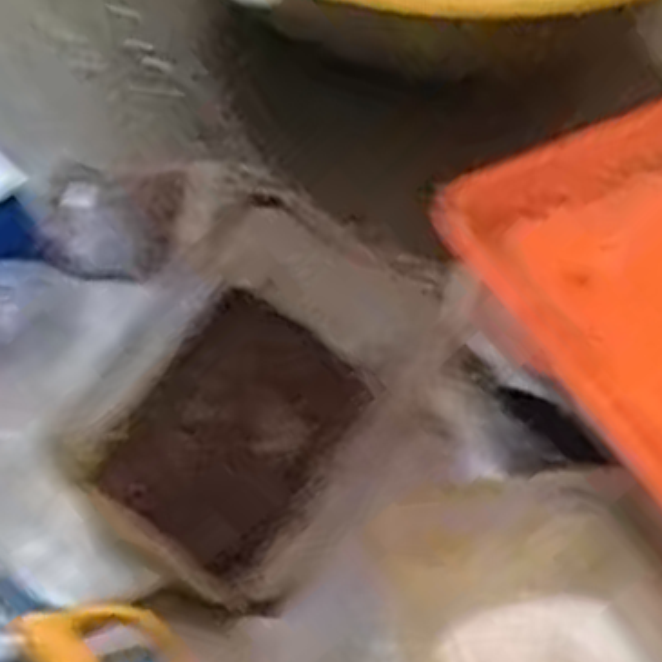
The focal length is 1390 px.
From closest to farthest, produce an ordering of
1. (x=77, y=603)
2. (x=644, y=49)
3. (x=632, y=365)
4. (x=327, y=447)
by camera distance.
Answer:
(x=632, y=365) → (x=77, y=603) → (x=327, y=447) → (x=644, y=49)

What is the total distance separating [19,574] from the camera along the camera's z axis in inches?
21.61

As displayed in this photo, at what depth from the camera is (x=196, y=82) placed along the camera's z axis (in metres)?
0.750

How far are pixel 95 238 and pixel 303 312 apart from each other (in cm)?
10.8

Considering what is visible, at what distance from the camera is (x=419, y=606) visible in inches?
20.50

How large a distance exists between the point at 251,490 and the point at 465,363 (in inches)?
4.50

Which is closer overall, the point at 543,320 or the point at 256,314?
the point at 543,320

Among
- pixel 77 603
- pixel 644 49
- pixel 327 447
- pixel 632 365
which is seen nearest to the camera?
pixel 632 365

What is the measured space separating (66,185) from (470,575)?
28.5cm

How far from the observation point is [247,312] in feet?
2.039

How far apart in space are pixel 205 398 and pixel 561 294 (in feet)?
0.559

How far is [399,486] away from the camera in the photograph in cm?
59.3

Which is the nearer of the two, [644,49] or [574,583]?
[574,583]

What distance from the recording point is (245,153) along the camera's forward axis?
727 mm

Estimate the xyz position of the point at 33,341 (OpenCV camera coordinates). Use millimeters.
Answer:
(-128, 5, 598)

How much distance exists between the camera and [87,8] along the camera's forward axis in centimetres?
78.3

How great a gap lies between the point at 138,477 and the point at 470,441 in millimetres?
146

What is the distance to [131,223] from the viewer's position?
664mm

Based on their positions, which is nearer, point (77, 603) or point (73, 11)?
point (77, 603)

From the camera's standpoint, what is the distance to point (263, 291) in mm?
627

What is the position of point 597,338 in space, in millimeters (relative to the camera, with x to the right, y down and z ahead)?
(96, 3, 499)

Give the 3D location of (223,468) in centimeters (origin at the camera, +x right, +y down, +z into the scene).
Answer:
(-4.5, 5.9, 58.6)

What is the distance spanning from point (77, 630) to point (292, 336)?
166 millimetres
